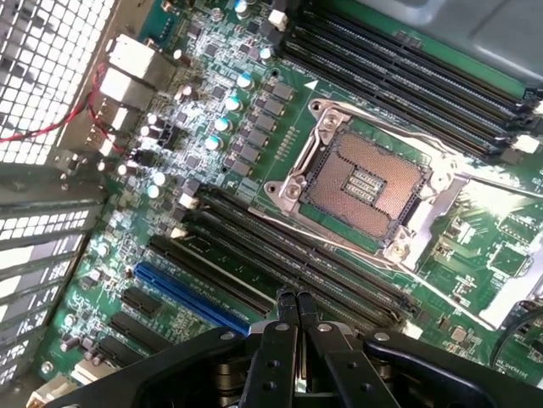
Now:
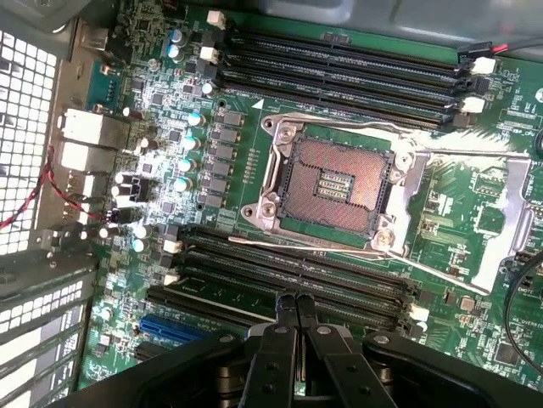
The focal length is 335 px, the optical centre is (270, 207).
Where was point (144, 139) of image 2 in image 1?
[188, 87]
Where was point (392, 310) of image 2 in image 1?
[384, 321]
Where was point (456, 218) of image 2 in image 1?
[473, 250]
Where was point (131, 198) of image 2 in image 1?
[158, 142]
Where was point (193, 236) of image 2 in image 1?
[210, 197]
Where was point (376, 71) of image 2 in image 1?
[438, 84]
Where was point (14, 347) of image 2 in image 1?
[11, 257]
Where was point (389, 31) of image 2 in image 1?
[464, 47]
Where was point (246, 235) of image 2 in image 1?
[263, 210]
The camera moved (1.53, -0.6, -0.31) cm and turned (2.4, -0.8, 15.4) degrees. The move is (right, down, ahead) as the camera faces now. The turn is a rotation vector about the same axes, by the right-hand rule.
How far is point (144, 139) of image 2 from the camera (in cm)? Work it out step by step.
Same point in image 1: (188, 87)
Lens distortion: small
With the camera's turn undone = (188, 87) rotated by (-2.4, 0.8, -15.4) degrees = (167, 128)
Shift in x = 167 - 144 = 23 px
Pixels from centre = 167 - 270 = -103 px
Depth = (focal length * move right - pixels from centre * move ahead) / shift = (335 * 1.53 - (-103) * (-0.31)) / 23 = (512.55 - 31.93) / 23 = 480.62 / 23 = 20.9 cm
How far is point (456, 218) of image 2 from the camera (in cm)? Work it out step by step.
Same point in image 1: (473, 250)
Lens distortion: small
With the camera's turn undone = (473, 250) rotated by (-2.4, 0.8, -15.4) degrees = (486, 208)
Shift in x = 486 - 456 = 30 px
Pixels from centre = 486 - 270 = 216 px
Depth = (focal length * move right - pixels from centre * move ahead) / shift = (335 * 1.53 - 216 * (-0.31)) / 30 = (512.55 - (-66.96)) / 30 = 579.51 / 30 = 19.3 cm
